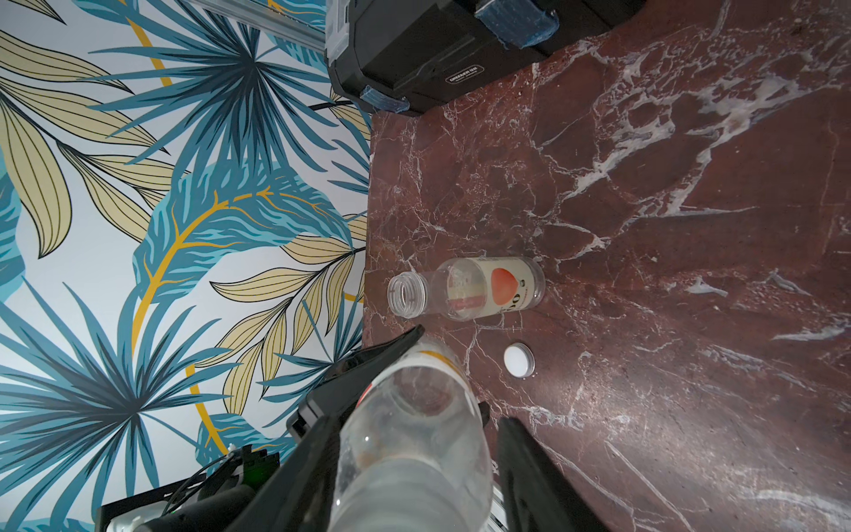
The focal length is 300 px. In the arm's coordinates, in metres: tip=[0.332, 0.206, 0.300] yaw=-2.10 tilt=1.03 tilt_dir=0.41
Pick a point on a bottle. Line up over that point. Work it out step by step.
Bottle: at (477, 287)
Where the gripper would land: (679, 337)
Gap right in the picture ≈ -0.131 m
Gap up in the picture ≈ 0.040 m
Picture right, in the arm's axes = (cos(yaw), sin(yaw)) = (cos(-2.10), sin(-2.10)) = (-0.505, -0.863)
Picture up, in the arm's axes = (-sin(yaw), cos(yaw)) = (0.863, -0.505)
Move = gap right * picture right + gap up * picture up = -0.131 * (-0.505, -0.863) + 0.040 * (0.863, -0.505) = (0.101, 0.093) m
New position = tip + move = (0.332, 0.206) + (0.101, 0.093) = (0.433, 0.299) m
Length of the move = sqrt(0.101^2 + 0.093^2) = 0.137 m
Already lined up (within 0.02 m)? 0.137 >= 0.02, so no
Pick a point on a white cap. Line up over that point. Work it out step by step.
White cap: at (518, 355)
Where the gripper would land: (679, 337)
Gap right in the picture ≈ -0.163 m
Gap up in the picture ≈ -0.043 m
Picture right, in the arm's axes = (cos(yaw), sin(yaw)) = (cos(-2.10), sin(-2.10)) = (-0.505, -0.863)
Picture up, in the arm's axes = (-sin(yaw), cos(yaw)) = (0.863, -0.505)
Move = gap right * picture right + gap up * picture up = -0.163 * (-0.505, -0.863) + (-0.043) * (0.863, -0.505) = (0.045, 0.162) m
New position = tip + move = (0.332, 0.206) + (0.045, 0.162) = (0.377, 0.368) m
Length of the move = sqrt(0.045^2 + 0.162^2) = 0.168 m
Already lined up (within 0.02 m)? 0.168 >= 0.02, so no
